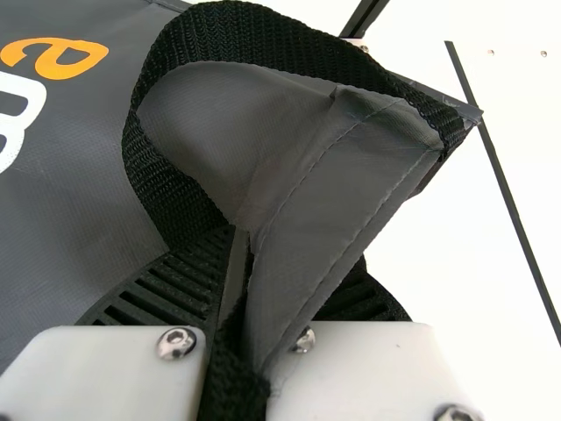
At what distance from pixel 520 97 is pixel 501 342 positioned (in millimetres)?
376

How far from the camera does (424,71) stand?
0.492m

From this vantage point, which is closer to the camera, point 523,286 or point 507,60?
point 523,286

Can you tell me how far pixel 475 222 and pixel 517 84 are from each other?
10.74 inches

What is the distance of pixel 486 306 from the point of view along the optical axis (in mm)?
404

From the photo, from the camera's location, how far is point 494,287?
414mm

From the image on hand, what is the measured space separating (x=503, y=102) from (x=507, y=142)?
0.234ft

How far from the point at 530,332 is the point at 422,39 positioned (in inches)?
16.71

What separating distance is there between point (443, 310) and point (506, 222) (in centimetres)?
16.1

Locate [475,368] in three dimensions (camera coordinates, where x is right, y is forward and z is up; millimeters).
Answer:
(218, 378, -183)

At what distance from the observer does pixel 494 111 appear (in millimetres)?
508

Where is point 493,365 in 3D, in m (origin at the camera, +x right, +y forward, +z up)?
(0.243, 0.385, -0.182)

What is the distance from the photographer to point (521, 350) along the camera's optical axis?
40.0 cm

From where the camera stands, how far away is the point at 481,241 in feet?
1.406

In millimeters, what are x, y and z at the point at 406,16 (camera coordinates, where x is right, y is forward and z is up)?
(191, 514, 287)

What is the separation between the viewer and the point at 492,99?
0.514 m

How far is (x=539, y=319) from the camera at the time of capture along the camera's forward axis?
419mm

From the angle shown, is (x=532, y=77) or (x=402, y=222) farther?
(x=532, y=77)

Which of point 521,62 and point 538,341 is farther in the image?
point 521,62

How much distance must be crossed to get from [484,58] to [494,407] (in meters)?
0.493

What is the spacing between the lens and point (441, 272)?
40.1 centimetres
